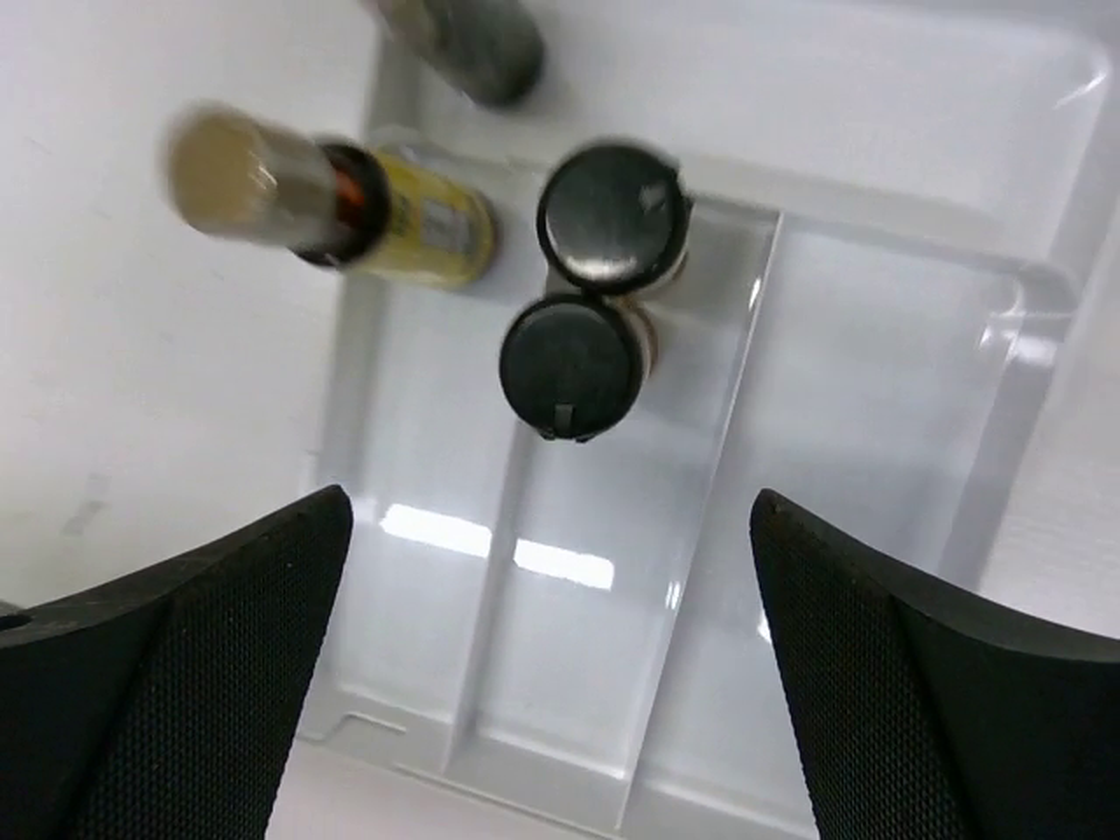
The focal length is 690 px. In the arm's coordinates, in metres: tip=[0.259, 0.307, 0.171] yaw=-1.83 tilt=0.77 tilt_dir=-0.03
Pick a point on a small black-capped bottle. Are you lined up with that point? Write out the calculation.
Small black-capped bottle: at (578, 359)
Spot straight below the gripper: (639, 416)
Error right in the picture ≈ -0.003 m
Error up in the picture ≈ 0.028 m
Picture right, in the arm's axes = (cos(yaw), sin(yaw)) = (cos(-1.83), sin(-1.83)) = (-0.256, -0.967)
Picture up, in the arm's axes = (-sin(yaw), cos(yaw)) = (0.967, -0.256)
Move = error right · picture right + error up · picture up = -0.003 · (-0.256, -0.967) + 0.028 · (0.967, -0.256) = (0.028, -0.004) m
Target = tip + move = (0.259, 0.307) + (0.028, -0.004) = (0.287, 0.303) m
Distance to move = √(0.028² + (-0.004)²) = 0.028 m
Lined up (within 0.02 m)? 0.028 ≥ 0.02, so no
